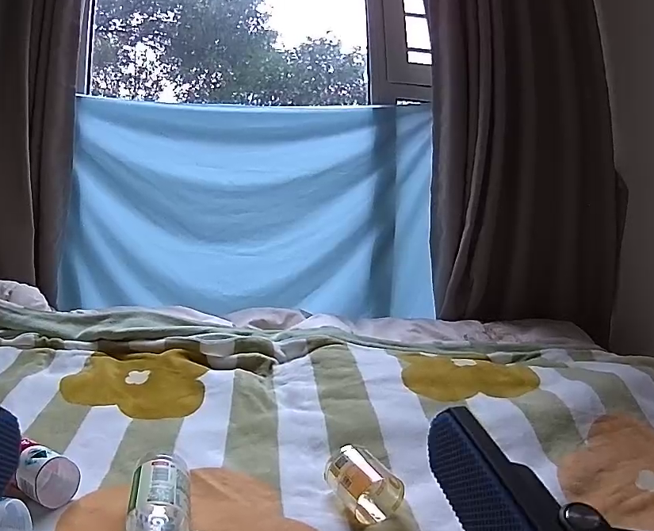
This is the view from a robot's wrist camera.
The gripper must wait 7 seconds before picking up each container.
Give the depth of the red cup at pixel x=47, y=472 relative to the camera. Looks like 0.402 m.
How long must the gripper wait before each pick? 7 seconds.
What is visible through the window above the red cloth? Trees, but the cloth is blue.
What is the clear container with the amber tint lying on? It is lying on the striped, flower-patterned bed cover.
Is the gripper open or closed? It is open.
